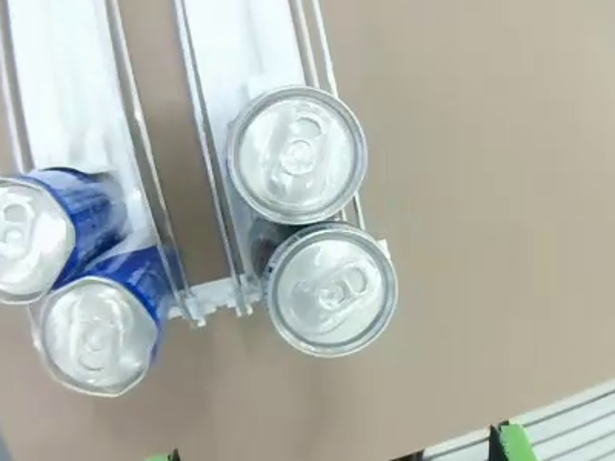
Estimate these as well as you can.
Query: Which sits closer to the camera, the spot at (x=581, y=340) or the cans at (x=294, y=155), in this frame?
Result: The cans at (x=294, y=155)
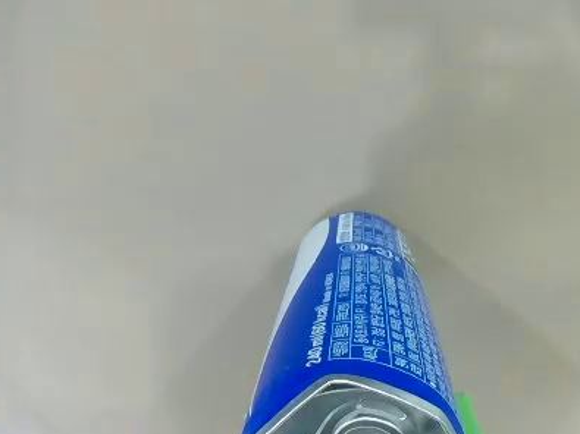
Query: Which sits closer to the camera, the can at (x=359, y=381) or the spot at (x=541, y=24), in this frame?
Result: The can at (x=359, y=381)
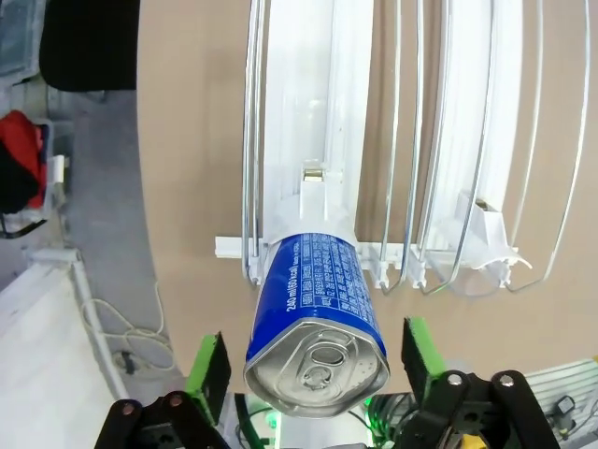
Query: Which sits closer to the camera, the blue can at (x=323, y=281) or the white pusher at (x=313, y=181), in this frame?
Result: The blue can
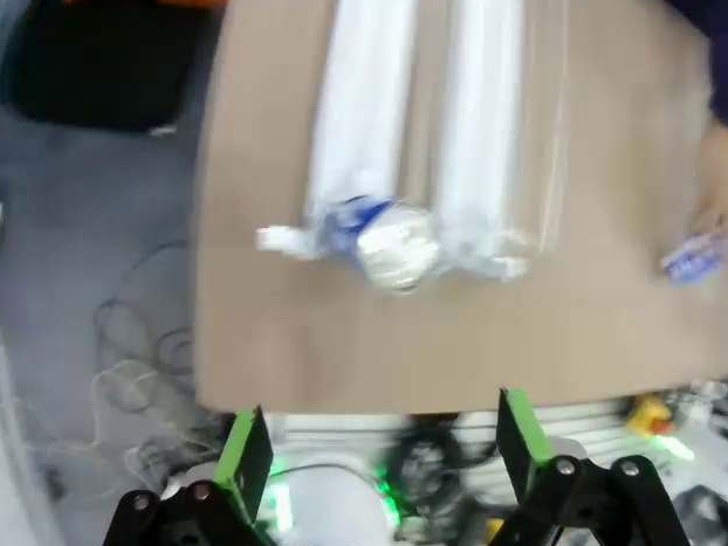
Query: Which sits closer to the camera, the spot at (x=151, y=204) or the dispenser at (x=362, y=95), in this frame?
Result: The dispenser at (x=362, y=95)
